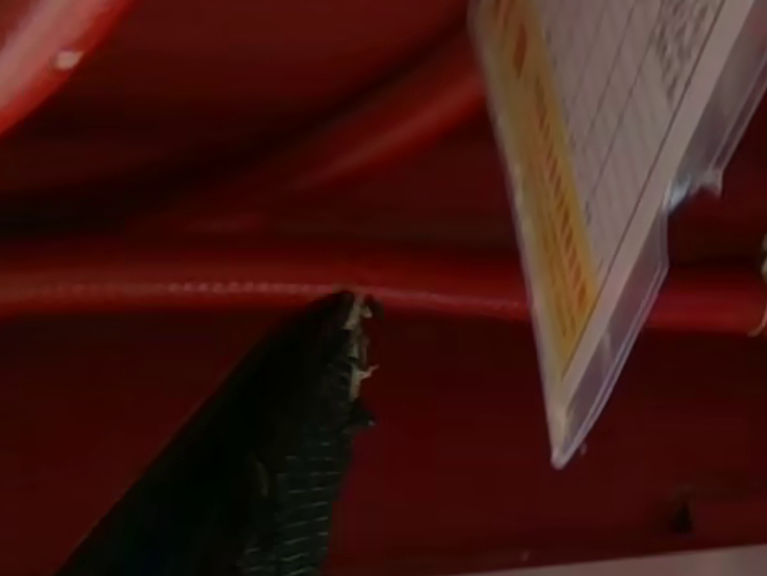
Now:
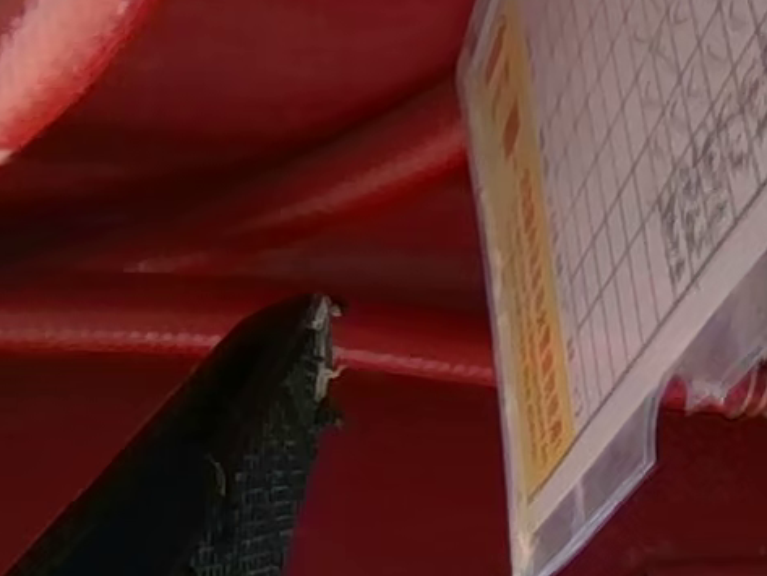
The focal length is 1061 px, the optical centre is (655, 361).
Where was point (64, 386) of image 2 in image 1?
[125, 357]
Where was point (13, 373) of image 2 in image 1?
[78, 348]
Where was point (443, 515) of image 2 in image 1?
[486, 455]
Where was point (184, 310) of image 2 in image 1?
[239, 263]
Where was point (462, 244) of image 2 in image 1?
[485, 192]
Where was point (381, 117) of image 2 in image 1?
[401, 73]
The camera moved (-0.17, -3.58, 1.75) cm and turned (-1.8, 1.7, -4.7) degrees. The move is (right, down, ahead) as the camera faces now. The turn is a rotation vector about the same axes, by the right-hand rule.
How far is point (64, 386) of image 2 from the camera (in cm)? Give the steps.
Match in image 1: (125, 357)
Lens distortion: small
Without the rotation = (125, 357) rotated by (1.8, -1.7, 4.7) degrees = (88, 278)
Disparity in y = 278 - 386 = -108 px
Pixels from centre = 278 - 361 = -83 px
Depth = (focal length * move down - pixels from centre * move ahead) / disparity = (1061 * (-3.58) - (-83) * 1.75) / (-108) = (-3798.38 - (-145.25)) / (-108) = -3653.13 / (-108) = 33.8 cm
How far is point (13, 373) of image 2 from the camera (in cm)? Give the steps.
Match in image 1: (78, 348)
Lens distortion: small
Without the rotation = (78, 348) rotated by (1.8, -1.7, 4.7) degrees = (40, 265)
Disparity in y = 265 - 373 = -108 px
Pixels from centre = 265 - 361 = -96 px
Depth = (focal length * move down - pixels from centre * move ahead) / disparity = (1061 * (-3.58) - (-96) * 1.75) / (-108) = (-3798.38 - (-168)) / (-108) = -3630.38 / (-108) = 33.6 cm
